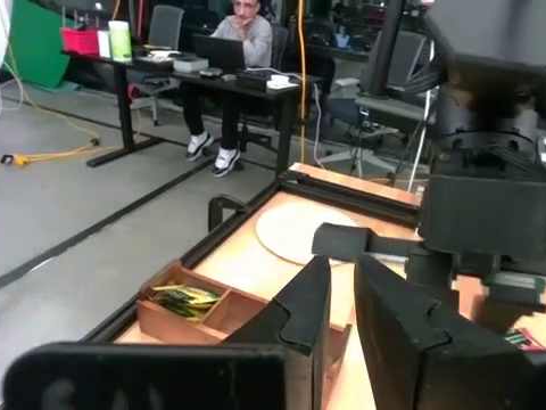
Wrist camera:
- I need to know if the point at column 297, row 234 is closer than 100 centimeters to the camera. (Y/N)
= Y
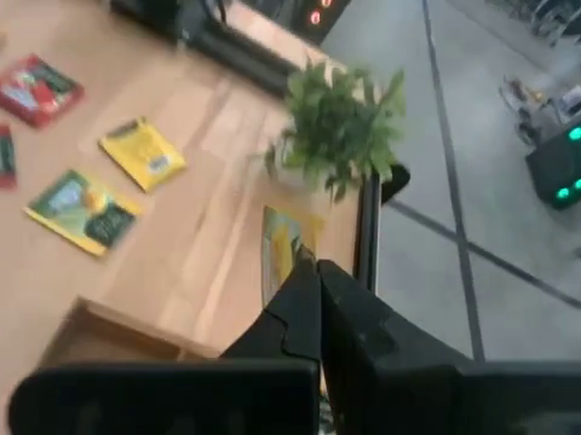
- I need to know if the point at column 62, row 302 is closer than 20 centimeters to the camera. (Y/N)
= N
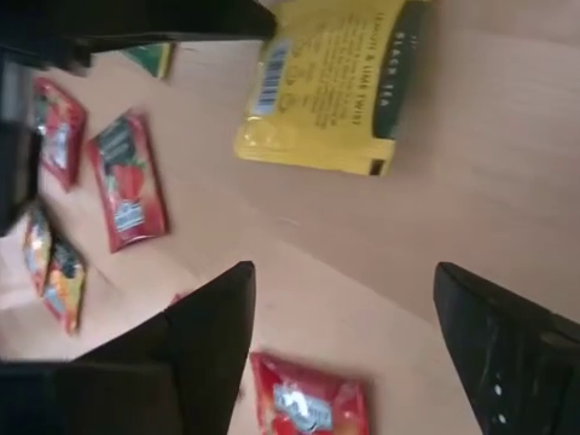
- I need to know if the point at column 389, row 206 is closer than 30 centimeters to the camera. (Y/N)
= Y
